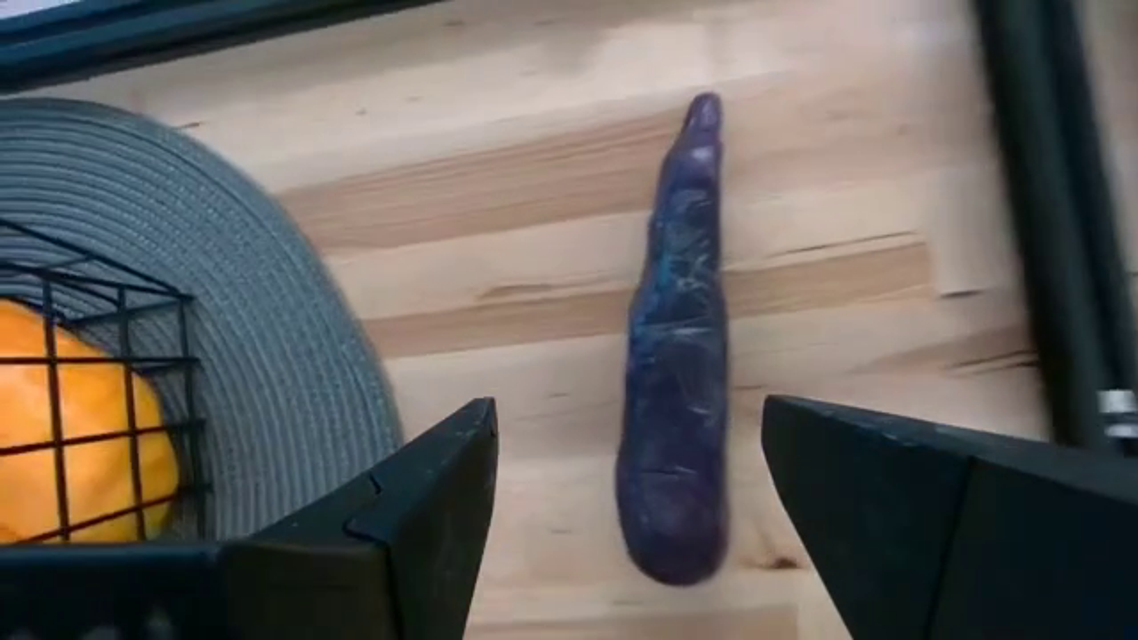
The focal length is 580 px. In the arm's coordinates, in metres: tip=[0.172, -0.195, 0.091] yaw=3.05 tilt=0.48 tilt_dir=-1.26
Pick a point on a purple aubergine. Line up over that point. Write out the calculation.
Purple aubergine: at (678, 356)
Where the gripper would land: (659, 397)
Offset right in the picture ~ 0.006 m
Offset up in the picture ~ 0.013 m
Picture right, in the arm's axes = (cos(yaw), sin(yaw)) = (cos(3.05), sin(3.05)) = (-0.996, 0.091)
Picture up, in the arm's axes = (-sin(yaw), cos(yaw)) = (-0.091, -0.996)
Move = offset right * picture right + offset up * picture up = 0.006 * (-0.996, 0.091) + 0.013 * (-0.091, -0.996) = (-0.007, -0.012) m
Goal = tip + move = (0.172, -0.195) + (-0.007, -0.012) = (0.165, -0.207) m
Distance to move = sqrt((-0.007)**2 + (-0.012)**2) = 0.014 m
Lined up before the move (within 0.02 m)? 0.014 < 0.02, so yes
